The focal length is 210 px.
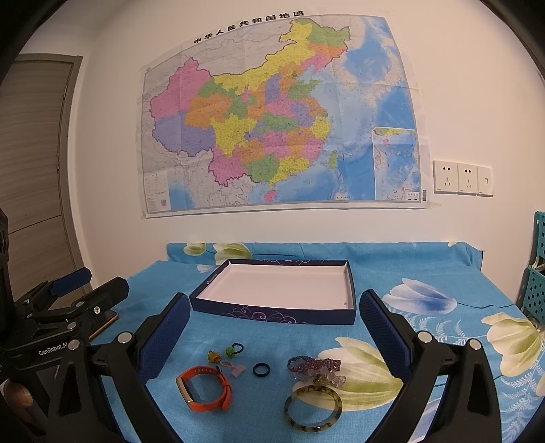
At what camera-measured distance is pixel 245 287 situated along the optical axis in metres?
0.439

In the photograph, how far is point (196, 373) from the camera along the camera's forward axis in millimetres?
215

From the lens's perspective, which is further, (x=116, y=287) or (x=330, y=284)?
(x=330, y=284)

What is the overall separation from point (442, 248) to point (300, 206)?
42.4cm

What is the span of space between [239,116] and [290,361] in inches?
22.52

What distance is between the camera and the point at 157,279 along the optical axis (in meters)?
0.489

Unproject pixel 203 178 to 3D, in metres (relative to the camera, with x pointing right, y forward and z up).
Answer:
(-0.210, 0.587, 0.172)

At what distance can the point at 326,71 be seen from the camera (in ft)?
1.345

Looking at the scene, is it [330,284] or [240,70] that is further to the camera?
[240,70]

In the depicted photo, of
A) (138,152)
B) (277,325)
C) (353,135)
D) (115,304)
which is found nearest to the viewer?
(115,304)

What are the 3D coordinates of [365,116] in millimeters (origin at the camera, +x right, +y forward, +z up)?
(230, 425, 299)

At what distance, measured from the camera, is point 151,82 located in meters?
0.536

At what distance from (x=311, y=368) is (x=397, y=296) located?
0.755 feet

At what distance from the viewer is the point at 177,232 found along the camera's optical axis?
0.667 m

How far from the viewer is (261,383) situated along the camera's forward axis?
0.207 meters

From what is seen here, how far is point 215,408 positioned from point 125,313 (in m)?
0.302

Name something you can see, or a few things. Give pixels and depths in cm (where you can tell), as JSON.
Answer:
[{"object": "blue floral cloth", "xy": [426, 283], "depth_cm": 35.5}, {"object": "mottled bangle", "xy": [313, 406]}, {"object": "purple bead bracelet", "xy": [313, 365]}, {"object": "door", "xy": [31, 153]}, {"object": "shallow dark-blue box", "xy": [273, 308], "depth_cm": 31.5}, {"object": "dark ring", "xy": [261, 369]}]

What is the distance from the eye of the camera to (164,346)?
0.072 m
